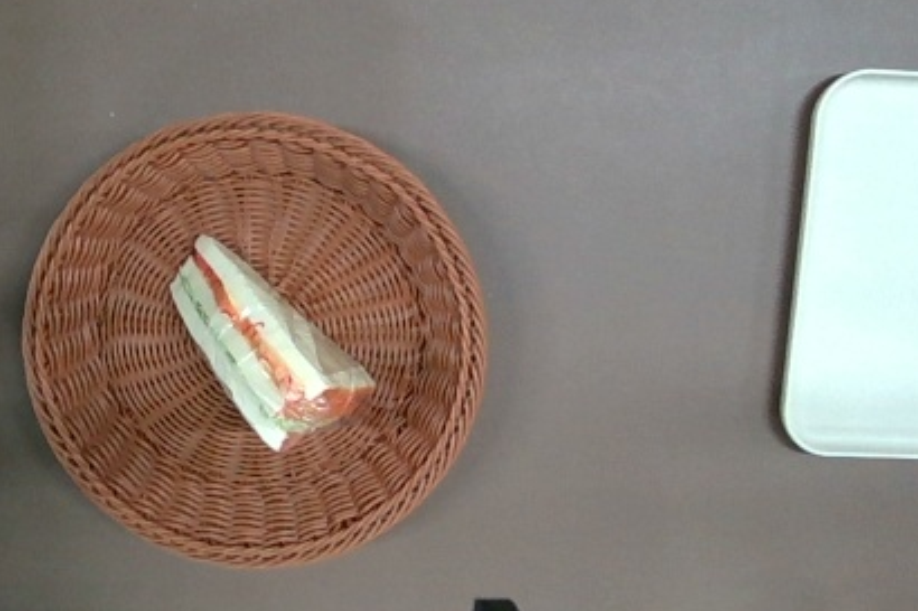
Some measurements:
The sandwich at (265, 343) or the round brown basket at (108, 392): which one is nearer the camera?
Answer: The sandwich is closer to the camera.
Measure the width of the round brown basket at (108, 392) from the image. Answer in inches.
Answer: 11.7 inches wide.
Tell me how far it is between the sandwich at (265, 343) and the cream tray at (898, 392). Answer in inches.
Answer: approx 17.5 inches
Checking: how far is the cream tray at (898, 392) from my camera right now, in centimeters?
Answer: About 60.1 centimeters.
